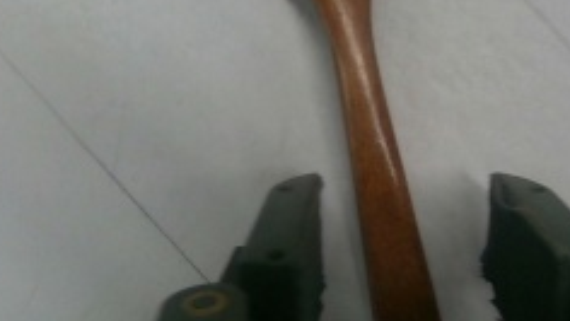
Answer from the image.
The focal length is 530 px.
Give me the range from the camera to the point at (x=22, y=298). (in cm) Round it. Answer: 13 cm
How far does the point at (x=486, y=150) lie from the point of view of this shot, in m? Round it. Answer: 0.11 m
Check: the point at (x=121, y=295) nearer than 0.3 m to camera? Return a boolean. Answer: true
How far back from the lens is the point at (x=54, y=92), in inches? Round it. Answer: 5 in
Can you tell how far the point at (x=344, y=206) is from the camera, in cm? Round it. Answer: 12 cm
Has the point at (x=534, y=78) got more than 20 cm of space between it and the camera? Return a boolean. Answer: false
